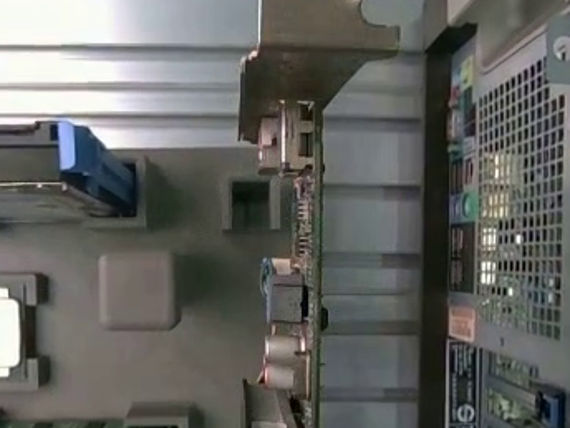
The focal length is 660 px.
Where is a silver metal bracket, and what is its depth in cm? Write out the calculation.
Pixel: (315, 35)
Endpoints: (257, 47), (388, 57)
Size in the image = √((388 − 257)² + (57 − 47)²) = 131 px
Actual size ≈ 2.3 cm
Distance from the camera = focal length × actual size / size in the image = 660 × 2.3 / 131 = 11.6 cm
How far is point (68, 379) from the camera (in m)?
0.376
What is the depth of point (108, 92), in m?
0.380
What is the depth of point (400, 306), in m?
0.386
